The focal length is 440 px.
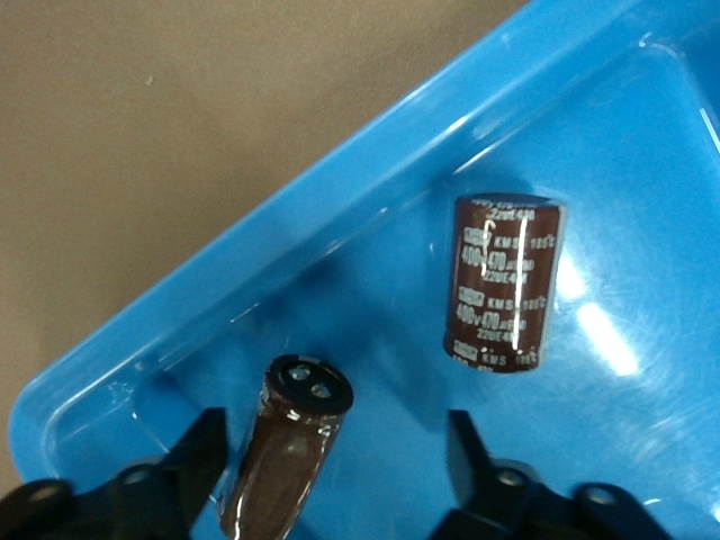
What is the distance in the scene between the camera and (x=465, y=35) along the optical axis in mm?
121

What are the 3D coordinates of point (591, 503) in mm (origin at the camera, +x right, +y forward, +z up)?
(51, 97, -52)

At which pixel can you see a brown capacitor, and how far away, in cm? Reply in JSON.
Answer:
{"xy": [287, 456], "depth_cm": 13.1}

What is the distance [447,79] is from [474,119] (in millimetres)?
11

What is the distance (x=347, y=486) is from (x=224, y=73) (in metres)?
0.152

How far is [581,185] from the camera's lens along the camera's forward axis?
0.424 feet

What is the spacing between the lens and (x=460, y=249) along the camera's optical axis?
0.383 feet

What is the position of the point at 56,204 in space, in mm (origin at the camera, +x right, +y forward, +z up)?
(-102, 144, 24)

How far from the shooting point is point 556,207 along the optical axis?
0.107 metres

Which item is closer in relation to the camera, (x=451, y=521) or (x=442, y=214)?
(x=451, y=521)

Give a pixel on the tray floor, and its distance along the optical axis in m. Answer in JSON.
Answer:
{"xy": [629, 371], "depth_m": 0.147}

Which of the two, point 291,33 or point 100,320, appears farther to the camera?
point 100,320

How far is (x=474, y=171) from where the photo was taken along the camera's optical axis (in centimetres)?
13.0

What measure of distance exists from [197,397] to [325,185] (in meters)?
0.101

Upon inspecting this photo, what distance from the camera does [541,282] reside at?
0.112 metres

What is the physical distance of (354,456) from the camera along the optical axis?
165 mm

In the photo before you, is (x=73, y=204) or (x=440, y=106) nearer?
(x=440, y=106)

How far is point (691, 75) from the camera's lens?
11.7 centimetres

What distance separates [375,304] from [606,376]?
83mm
